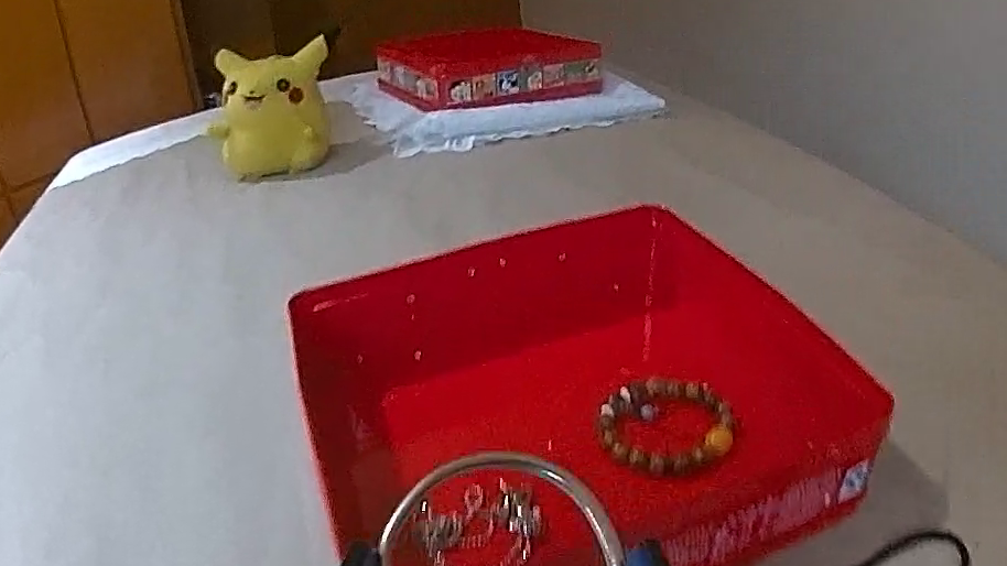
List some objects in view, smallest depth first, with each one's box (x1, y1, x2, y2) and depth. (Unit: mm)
- brown bead bracelet: [596, 378, 736, 477]; 375 mm
- yellow Pikachu plush toy: [206, 36, 329, 181]; 664 mm
- white cloth: [325, 72, 665, 157]; 750 mm
- red box: [376, 29, 603, 110]; 765 mm
- red box lid: [376, 28, 602, 78]; 804 mm

